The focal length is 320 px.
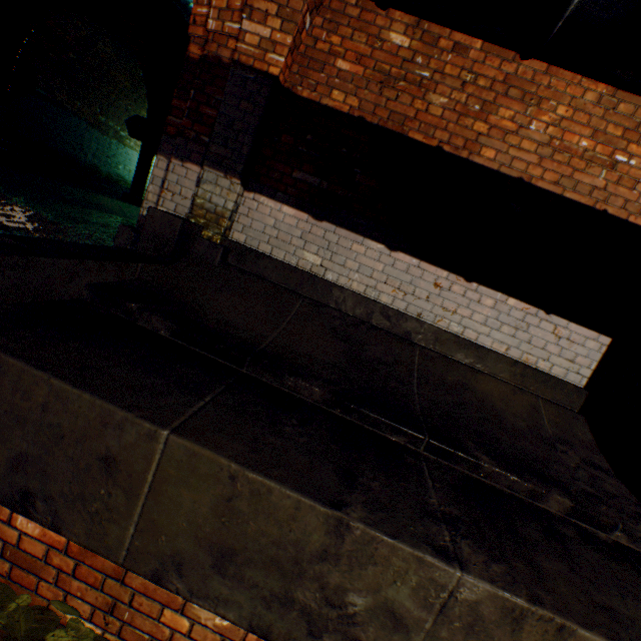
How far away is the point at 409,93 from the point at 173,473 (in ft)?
11.9

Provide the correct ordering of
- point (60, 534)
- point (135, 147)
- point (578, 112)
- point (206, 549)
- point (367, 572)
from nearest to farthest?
point (367, 572) < point (206, 549) < point (60, 534) < point (578, 112) < point (135, 147)

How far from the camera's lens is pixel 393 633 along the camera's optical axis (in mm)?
1283

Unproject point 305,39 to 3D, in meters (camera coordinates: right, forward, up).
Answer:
(-0.14, 3.15, 2.76)

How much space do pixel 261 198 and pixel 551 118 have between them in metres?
2.86

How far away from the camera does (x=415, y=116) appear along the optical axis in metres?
3.12

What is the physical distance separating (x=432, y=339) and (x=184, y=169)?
3130 millimetres

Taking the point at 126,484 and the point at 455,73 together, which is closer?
the point at 126,484

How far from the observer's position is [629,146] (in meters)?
2.92

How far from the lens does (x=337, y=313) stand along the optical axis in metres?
3.23

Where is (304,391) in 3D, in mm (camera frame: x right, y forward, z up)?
(-102, 2096, -462)

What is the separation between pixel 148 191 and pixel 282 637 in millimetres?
4021

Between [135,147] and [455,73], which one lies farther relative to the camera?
[135,147]

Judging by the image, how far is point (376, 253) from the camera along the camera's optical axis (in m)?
3.34

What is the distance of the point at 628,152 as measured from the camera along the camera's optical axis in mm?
2926

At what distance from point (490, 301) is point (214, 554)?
311 centimetres

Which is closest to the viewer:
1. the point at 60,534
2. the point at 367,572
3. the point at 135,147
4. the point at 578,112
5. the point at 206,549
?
the point at 367,572

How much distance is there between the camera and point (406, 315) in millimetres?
3283

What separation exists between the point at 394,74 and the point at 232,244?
2.29 metres

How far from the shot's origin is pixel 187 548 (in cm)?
136

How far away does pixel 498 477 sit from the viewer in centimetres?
200

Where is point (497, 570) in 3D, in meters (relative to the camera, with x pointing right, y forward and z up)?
(0.72, 1.30, -1.01)

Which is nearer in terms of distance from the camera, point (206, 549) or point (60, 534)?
point (206, 549)
